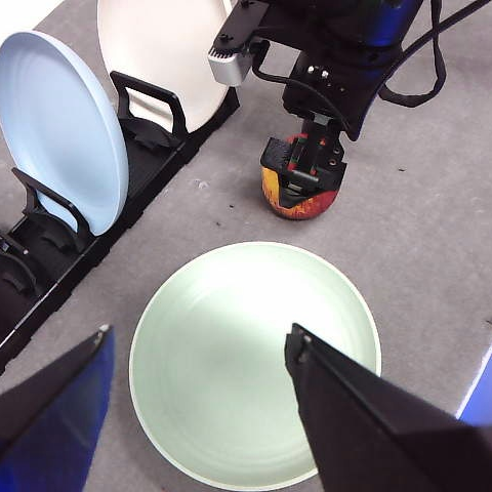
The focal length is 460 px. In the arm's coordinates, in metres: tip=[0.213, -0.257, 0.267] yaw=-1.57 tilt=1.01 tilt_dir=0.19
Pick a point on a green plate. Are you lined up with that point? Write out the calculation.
Green plate: pixel (212, 392)
Where the gripper would land if lowered straight down: (303, 484)
Error right in the image: about -0.066 m
Error up in the image: about 0.072 m
Image right, in the arm's axes = (cos(yaw), sin(yaw)) = (cos(-1.57), sin(-1.57)) = (0.001, -1.000)
Image up, in the arm's axes = (-sin(yaw), cos(yaw)) = (1.000, 0.001)
Move = error right * image right + error up * image up = -0.066 * (0.001, -1.000) + 0.072 * (1.000, 0.001) = (0.072, 0.066) m
Goal = tip + move = (0.213, -0.257) + (0.072, 0.066) = (0.285, -0.191) m
Length of the move = sqrt(0.072^2 + 0.066^2) = 0.098 m
Lined up (within 0.02 m)? 0.098 >= 0.02, so no
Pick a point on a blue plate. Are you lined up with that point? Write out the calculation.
Blue plate: pixel (60, 127)
Where the gripper would land if lowered straight down: (303, 484)
Error right in the image: about -0.191 m
Error up in the image: about 0.321 m
Image right, in the arm's axes = (cos(yaw), sin(yaw)) = (cos(-1.57), sin(-1.57)) = (0.001, -1.000)
Image up, in the arm's axes = (-sin(yaw), cos(yaw)) = (1.000, 0.001)
Move = error right * image right + error up * image up = -0.191 * (0.001, -1.000) + 0.321 * (1.000, 0.001) = (0.321, 0.191) m
Goal = tip + move = (0.213, -0.257) + (0.321, 0.191) = (0.534, -0.066) m
Length of the move = sqrt(0.321^2 + 0.191^2) = 0.374 m
Lined up (within 0.02 m)? 0.374 >= 0.02, so no
